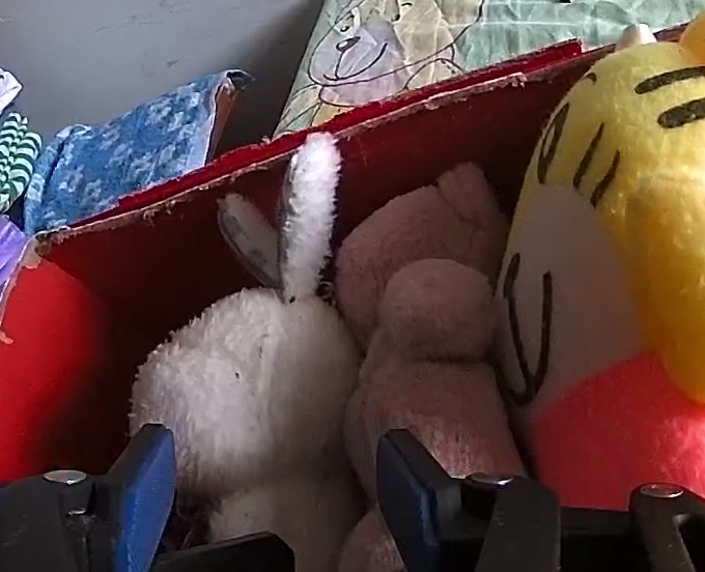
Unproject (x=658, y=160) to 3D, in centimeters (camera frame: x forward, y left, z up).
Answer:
(14.0, -6.0, 2.4)

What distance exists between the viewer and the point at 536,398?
16.6cm

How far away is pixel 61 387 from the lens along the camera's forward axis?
312mm

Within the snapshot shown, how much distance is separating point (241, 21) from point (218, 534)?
0.617m

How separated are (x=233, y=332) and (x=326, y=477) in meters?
0.049

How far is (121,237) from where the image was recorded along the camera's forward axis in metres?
0.303

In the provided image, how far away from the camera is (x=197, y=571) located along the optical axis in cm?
15.0

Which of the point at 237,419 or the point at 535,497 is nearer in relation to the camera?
the point at 535,497

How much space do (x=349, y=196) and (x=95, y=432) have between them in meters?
0.161

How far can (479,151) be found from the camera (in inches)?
9.37

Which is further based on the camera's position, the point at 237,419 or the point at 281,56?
the point at 281,56

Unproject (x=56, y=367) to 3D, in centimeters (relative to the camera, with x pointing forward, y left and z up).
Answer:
(31.1, 12.6, -3.6)

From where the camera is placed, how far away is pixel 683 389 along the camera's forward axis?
0.130 metres

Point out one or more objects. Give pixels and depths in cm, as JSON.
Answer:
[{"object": "yellow tiger", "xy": [670, 223], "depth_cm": 12.3}]

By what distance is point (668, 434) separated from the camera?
129mm

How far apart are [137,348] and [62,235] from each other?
3.04 inches

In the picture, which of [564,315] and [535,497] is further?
[564,315]

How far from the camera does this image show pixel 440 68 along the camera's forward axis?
478mm
